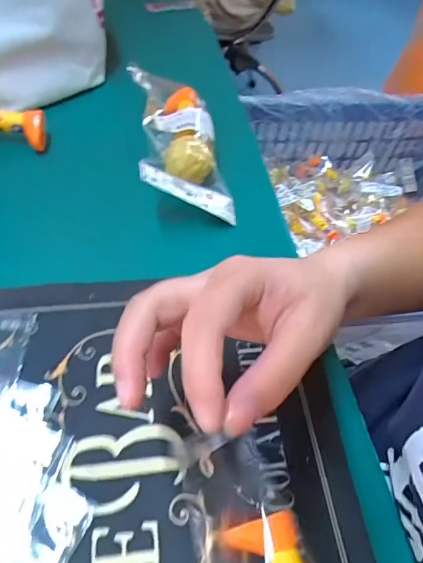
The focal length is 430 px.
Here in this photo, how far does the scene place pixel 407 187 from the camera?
1.352 meters

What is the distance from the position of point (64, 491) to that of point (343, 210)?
96.6cm

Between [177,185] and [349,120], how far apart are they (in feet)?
3.128

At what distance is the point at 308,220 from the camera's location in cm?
98.2

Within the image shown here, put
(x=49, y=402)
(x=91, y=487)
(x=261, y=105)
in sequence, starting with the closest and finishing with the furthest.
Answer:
(x=91, y=487)
(x=49, y=402)
(x=261, y=105)

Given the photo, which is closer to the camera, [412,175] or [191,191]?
[191,191]

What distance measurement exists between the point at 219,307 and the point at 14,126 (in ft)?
1.153

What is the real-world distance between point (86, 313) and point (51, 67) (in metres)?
0.263

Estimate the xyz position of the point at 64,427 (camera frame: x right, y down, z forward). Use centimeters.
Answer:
(-9.8, 9.7, 28.5)

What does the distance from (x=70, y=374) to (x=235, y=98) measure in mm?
429

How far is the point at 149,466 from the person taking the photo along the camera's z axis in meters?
0.274

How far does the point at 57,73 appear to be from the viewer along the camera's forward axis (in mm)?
434

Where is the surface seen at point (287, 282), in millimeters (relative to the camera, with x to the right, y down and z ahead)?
(37, 0, 211)

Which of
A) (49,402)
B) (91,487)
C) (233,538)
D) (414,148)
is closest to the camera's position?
(233,538)

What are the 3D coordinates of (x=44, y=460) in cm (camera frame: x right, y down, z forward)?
(-10.7, 11.4, 27.3)

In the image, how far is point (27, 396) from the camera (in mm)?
294

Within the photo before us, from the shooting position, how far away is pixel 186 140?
387mm

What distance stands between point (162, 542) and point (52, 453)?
8.9 cm

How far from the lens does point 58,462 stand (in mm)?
273

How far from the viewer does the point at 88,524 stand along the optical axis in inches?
10.05

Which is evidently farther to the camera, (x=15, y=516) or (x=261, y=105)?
(x=261, y=105)

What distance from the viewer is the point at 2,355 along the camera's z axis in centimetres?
31.0

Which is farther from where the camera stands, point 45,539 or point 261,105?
point 261,105
